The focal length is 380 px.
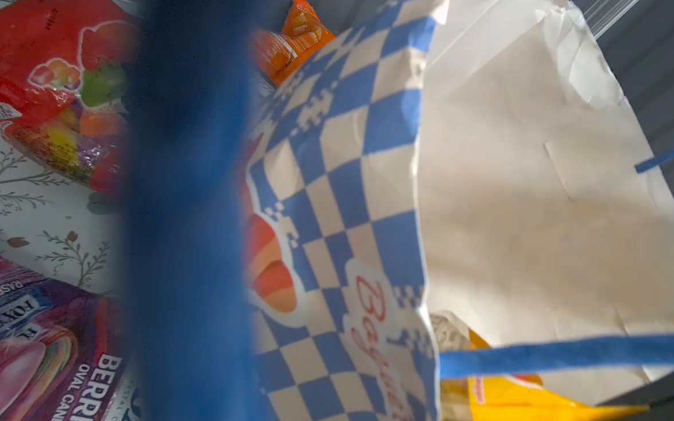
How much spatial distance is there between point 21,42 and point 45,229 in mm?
125

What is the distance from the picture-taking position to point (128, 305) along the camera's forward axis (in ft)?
0.95

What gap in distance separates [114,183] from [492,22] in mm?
287

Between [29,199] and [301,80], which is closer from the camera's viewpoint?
[301,80]

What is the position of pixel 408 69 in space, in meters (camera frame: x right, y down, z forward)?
(0.016, -0.028, 0.082)

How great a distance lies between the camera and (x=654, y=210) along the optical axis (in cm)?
20.5

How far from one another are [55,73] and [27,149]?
0.182ft

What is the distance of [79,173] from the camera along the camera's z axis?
32.0cm

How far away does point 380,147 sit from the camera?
0.08 m

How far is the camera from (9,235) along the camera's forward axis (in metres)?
0.31

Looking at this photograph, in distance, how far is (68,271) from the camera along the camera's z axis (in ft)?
1.02

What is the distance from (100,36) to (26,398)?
23.7 centimetres

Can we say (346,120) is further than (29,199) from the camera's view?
No

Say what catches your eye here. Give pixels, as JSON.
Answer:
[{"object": "thin blue cord handle", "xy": [636, 349]}]

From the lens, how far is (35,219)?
0.32 metres

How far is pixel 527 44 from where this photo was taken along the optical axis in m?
0.17

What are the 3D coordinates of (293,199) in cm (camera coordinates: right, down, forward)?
(-1.0, -0.2, 10.4)

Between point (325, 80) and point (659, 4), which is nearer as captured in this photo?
point (325, 80)
